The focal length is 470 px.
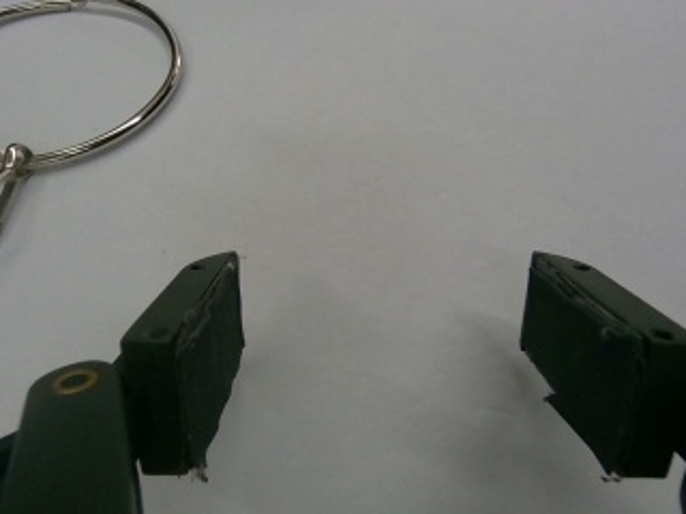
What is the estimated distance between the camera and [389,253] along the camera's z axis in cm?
12.6

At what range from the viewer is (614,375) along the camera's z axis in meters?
0.069

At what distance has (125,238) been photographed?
12.7 cm

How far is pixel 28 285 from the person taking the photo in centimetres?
11.9

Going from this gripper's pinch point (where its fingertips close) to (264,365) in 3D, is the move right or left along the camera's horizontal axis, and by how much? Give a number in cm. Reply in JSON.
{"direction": "left", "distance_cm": 2.7}

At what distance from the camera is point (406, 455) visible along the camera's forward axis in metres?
0.101

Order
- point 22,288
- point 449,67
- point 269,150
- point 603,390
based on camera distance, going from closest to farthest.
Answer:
point 603,390 → point 22,288 → point 269,150 → point 449,67

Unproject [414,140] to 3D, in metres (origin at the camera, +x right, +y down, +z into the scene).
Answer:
(0.023, -0.037, 0.146)

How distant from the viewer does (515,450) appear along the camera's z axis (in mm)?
102

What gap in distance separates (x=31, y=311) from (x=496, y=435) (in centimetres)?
11.6

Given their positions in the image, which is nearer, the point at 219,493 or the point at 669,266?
the point at 219,493

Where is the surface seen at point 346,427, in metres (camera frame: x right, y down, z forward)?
(0.001, 0.038, 0.104)

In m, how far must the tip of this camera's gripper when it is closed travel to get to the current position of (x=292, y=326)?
0.024

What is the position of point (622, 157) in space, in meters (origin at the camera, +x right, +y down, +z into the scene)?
(0.087, -0.031, 0.145)

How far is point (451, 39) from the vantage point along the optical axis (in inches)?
6.74

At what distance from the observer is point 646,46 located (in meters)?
0.171

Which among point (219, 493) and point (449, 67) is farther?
point (449, 67)

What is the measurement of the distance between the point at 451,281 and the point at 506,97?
7.4cm

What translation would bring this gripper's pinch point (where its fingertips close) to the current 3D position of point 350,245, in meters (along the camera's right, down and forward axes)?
(-0.007, -0.010, 0.015)

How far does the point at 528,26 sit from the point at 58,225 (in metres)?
0.175

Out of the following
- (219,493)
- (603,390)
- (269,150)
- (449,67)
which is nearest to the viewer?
(603,390)

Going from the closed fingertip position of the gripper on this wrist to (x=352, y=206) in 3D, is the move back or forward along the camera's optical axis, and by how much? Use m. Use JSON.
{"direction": "forward", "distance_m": 0.021}

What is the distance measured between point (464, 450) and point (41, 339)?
0.103 meters

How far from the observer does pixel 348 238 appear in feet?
0.420

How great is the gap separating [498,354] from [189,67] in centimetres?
13.7

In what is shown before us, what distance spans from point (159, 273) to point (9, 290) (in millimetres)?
38

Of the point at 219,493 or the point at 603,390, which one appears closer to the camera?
the point at 603,390
